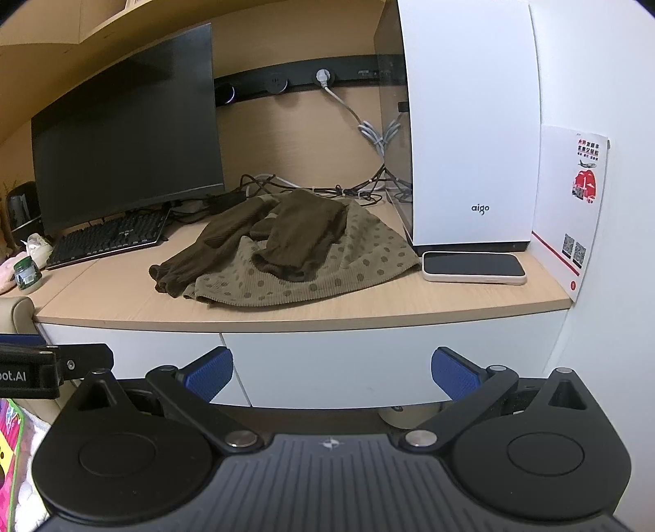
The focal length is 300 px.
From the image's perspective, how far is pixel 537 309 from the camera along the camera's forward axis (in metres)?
0.33

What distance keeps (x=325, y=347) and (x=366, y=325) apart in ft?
0.19

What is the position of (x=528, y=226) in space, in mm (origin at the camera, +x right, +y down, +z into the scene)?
(314, -85, 415)

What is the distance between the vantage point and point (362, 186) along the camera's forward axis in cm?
77.7

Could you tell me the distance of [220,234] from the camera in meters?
0.48

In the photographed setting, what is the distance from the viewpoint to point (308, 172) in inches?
31.60

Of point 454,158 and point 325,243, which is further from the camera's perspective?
point 325,243

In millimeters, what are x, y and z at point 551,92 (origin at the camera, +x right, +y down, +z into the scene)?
(302, -259, 282)

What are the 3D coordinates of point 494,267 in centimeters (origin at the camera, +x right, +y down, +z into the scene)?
(22.3, -1.7, 38.2)

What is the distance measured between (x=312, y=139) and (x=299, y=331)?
0.59 m

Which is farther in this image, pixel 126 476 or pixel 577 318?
pixel 577 318

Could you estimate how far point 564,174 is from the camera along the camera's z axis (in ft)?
0.99

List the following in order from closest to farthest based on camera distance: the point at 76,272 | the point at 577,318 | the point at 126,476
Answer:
the point at 126,476 → the point at 577,318 → the point at 76,272

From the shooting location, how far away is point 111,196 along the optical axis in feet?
2.15

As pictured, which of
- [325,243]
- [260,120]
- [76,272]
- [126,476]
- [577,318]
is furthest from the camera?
[260,120]

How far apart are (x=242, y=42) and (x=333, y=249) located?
2.160ft

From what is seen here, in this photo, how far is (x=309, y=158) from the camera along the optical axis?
0.79 meters

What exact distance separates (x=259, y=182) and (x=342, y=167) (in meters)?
0.23

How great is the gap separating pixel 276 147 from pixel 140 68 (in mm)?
447

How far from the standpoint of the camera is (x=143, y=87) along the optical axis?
52.7cm

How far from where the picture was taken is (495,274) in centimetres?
36.6

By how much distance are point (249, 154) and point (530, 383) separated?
2.821 ft

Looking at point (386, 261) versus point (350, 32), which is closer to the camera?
point (386, 261)
